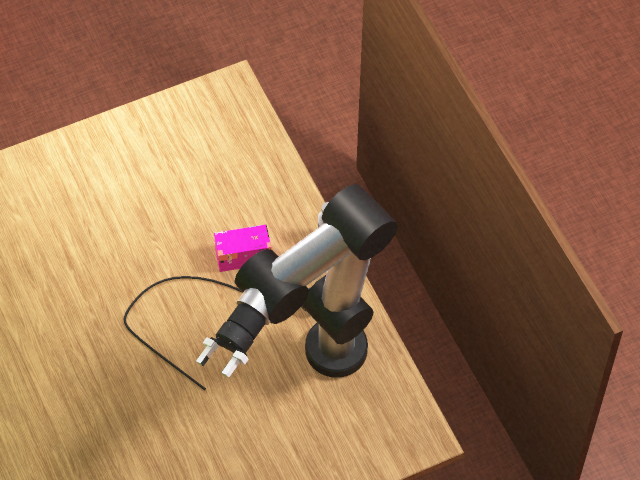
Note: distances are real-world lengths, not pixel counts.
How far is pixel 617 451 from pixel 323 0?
1.643m

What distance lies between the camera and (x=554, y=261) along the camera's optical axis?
13.898 feet

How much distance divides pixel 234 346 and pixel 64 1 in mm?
2086

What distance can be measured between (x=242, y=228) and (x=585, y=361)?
83.0cm

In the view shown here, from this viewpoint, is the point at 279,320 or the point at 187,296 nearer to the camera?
the point at 279,320

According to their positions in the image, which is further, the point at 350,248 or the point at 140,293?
the point at 140,293

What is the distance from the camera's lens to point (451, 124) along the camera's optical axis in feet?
14.919

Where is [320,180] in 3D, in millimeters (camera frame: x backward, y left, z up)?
(-5451, -1, 166)

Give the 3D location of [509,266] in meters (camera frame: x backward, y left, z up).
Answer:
(-4.535, -0.439, -0.061)

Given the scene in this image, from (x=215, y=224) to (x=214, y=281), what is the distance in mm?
156

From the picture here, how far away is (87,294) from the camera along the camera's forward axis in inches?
175.09

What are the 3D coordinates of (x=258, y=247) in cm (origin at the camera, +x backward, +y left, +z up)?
(-442.9, 13.9, -1.7)

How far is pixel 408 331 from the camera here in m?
5.205

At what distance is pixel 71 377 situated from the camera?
4.338m

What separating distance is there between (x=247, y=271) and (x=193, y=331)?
16.56 inches

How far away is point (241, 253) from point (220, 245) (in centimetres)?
5.1

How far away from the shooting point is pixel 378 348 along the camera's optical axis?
14.374ft

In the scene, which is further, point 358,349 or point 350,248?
point 358,349

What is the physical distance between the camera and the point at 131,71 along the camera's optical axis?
5.640 metres

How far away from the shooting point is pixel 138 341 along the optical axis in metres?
4.386

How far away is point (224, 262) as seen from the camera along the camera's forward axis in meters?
4.447
